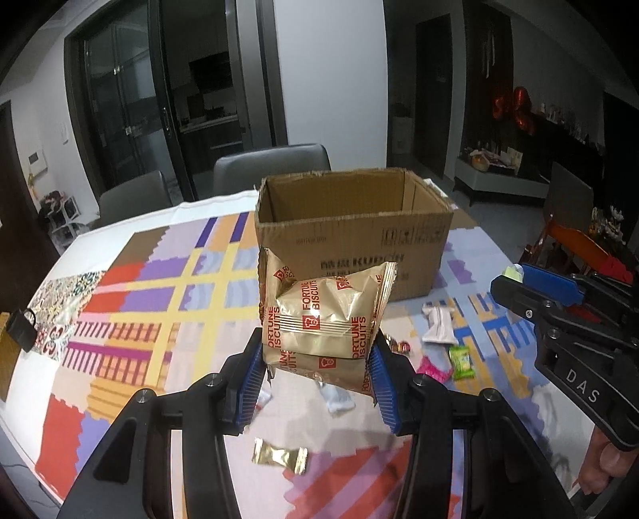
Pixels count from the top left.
Give the 3D distance separating point (208, 227) and point (382, 145). I need it in millimeters. A rough figure will do.
1200 mm.
depth from camera for point (285, 230)
I need it in millimeters. A rough figure will do.
250 mm.
Identify whichever of point (208, 227) and point (350, 416) lies farther from the camera.
Point (208, 227).
Is point (226, 264) more distant from the camera than 700 mm?
No.
Checking: how far is point (471, 219) from my camera right now (millimeters)? A rough figure will do.
513 mm.
quick q: point (158, 293) farther from cam than point (382, 145)?
No.
Let me check the distance from point (158, 293) to point (226, 264). I need it in millimeters. A rough figure will do.
151 mm.
Give me the direct distance from point (285, 230) to point (350, 416). I need it in millimeters. A rough figure will do.
216 mm.
